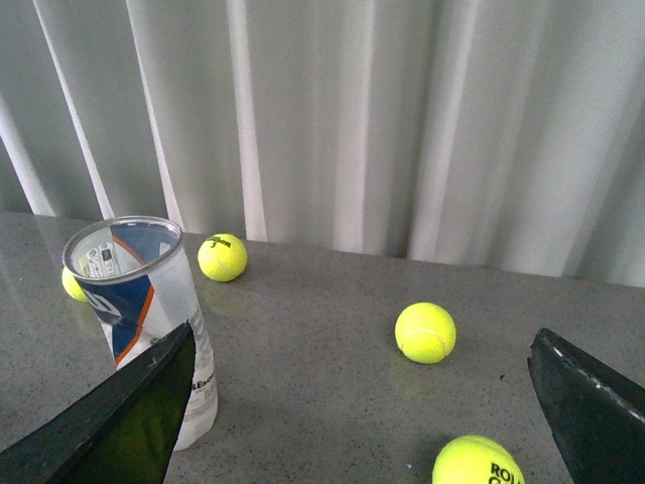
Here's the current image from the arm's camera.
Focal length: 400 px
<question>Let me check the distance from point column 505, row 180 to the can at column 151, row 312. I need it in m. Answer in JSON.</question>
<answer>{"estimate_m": 0.513}</answer>
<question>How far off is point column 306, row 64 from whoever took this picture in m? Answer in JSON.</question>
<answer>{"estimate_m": 0.546}</answer>
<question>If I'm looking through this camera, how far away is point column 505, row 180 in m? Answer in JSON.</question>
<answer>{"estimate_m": 0.585}</answer>
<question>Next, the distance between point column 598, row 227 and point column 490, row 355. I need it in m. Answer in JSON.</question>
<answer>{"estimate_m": 0.296}</answer>
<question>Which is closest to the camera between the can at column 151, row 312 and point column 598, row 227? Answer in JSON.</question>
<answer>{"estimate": "can at column 151, row 312"}</answer>
